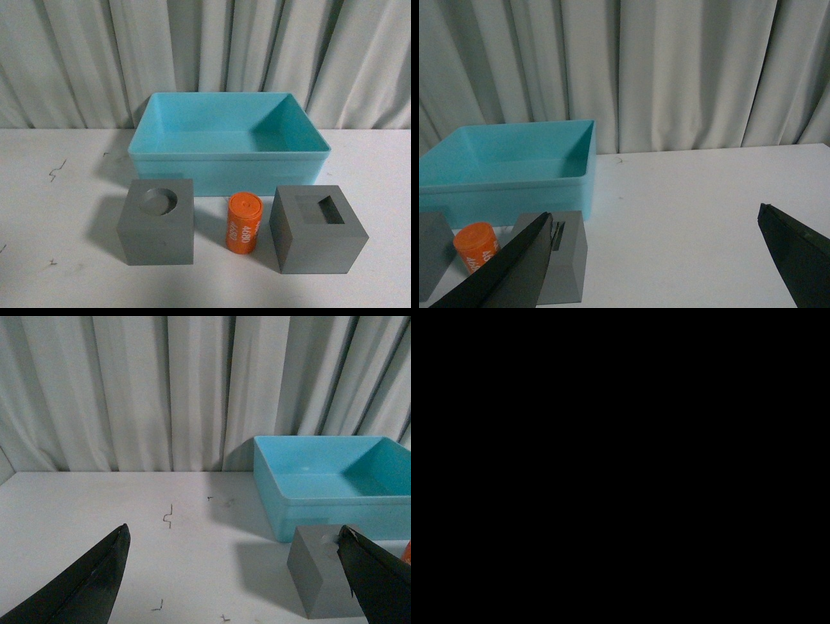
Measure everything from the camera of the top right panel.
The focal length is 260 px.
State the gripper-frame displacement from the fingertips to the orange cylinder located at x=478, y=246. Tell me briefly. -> 19 centimeters to the left, 19 centimeters down and 14 centimeters forward.
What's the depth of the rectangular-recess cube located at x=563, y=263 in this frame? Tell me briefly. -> Maybe 29 centimeters.
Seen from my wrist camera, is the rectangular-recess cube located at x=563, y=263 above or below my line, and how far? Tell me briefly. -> The rectangular-recess cube located at x=563, y=263 is 18 centimeters down.
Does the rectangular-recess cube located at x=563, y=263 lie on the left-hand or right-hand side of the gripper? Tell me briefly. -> Left, that's it.
